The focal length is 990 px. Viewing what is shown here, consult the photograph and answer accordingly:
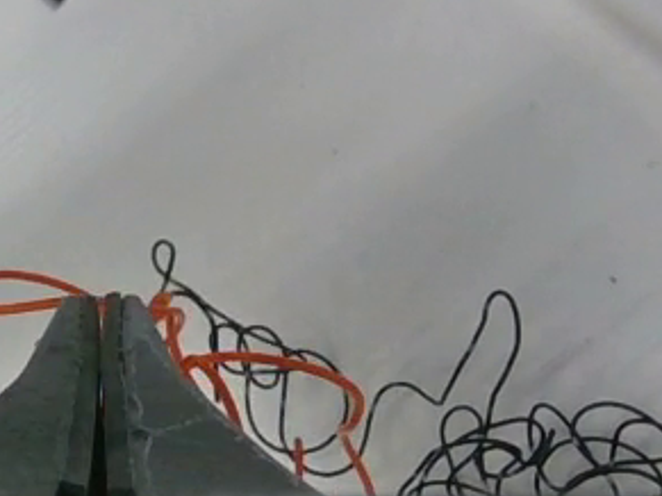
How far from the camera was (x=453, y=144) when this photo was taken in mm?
366

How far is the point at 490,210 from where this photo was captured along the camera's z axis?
357 millimetres

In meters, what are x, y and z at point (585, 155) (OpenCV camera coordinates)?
(0.083, -0.032, 0.358)

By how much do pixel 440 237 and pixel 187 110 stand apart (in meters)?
0.110

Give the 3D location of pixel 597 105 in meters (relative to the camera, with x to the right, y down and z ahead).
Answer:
(0.088, -0.049, 0.362)

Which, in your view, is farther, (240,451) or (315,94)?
(315,94)

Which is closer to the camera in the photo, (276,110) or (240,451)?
(240,451)

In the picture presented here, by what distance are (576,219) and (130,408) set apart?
0.275 m

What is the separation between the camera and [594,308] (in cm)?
34.3

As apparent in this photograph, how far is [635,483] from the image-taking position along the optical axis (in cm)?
32.7

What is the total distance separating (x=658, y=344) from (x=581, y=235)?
41 mm

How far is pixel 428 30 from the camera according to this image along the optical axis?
0.380 meters

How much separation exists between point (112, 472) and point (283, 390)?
0.268 metres

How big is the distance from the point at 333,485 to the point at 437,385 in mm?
48

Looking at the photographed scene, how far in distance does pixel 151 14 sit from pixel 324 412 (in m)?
0.178

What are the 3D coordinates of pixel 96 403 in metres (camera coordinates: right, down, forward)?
(-0.024, 0.016, 0.098)

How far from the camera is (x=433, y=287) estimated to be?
35.2 centimetres

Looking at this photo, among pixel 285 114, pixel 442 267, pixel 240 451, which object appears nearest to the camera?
pixel 240 451

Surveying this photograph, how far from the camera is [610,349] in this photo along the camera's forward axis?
338 mm

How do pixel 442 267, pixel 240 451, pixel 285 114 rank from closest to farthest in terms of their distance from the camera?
1. pixel 240 451
2. pixel 442 267
3. pixel 285 114

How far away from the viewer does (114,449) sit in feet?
0.285

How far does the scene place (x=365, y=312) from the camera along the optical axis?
0.354m
